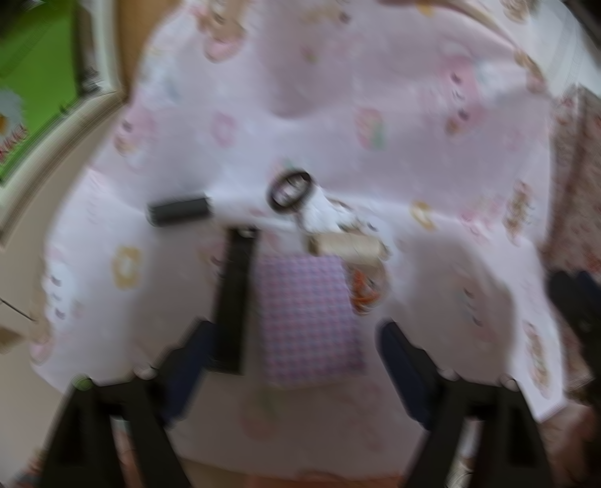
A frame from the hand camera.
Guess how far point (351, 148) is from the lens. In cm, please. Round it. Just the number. 18
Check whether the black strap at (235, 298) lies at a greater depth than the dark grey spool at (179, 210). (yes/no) no
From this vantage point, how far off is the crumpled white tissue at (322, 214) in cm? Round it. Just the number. 18
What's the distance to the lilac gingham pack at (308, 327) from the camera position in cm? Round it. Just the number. 12
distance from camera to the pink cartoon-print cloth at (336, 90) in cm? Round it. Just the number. 15
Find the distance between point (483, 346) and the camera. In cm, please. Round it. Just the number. 15
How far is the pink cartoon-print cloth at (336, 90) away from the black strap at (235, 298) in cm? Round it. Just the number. 16
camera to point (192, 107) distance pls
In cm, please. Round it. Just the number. 13
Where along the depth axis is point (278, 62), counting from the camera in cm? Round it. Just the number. 14
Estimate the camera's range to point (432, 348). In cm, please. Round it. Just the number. 15
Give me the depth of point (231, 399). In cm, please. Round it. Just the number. 11
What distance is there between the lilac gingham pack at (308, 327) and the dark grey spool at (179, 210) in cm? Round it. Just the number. 13
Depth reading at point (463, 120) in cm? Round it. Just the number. 14
